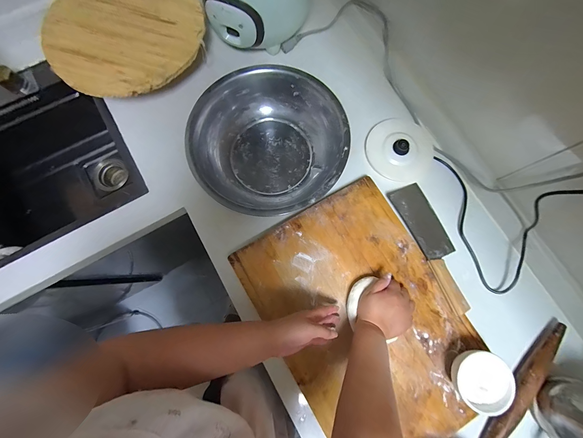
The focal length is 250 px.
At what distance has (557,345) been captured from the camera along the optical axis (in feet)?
1.62

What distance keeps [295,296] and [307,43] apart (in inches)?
24.01

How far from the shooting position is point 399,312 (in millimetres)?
454

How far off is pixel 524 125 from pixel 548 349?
1.468ft

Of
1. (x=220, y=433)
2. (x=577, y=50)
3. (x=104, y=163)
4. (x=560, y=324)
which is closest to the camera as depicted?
(x=220, y=433)

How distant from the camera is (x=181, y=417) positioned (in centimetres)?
22.5

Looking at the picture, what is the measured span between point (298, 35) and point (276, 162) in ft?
1.10

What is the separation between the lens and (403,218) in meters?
0.54

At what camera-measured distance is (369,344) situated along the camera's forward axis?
1.246ft

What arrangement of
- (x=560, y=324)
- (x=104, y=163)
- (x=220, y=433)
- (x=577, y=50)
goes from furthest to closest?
(x=104, y=163), (x=560, y=324), (x=577, y=50), (x=220, y=433)

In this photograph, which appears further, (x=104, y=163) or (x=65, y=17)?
(x=104, y=163)

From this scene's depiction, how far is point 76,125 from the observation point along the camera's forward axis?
0.75 m

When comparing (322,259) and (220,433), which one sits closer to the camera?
(220,433)

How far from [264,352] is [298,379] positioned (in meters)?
0.16

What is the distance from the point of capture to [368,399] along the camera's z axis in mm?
318

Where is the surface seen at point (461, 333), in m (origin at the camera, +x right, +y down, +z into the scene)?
(0.336, 0.225, 0.500)

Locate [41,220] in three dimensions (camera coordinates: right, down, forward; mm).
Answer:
(-795, 4, 805)

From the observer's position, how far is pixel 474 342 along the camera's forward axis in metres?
0.49

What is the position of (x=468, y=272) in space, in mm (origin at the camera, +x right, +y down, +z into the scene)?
(386, 116, 553)

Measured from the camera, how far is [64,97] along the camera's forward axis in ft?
2.17

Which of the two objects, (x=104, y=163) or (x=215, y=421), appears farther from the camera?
(x=104, y=163)

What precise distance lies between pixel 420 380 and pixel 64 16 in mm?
1024

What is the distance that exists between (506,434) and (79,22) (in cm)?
116.0
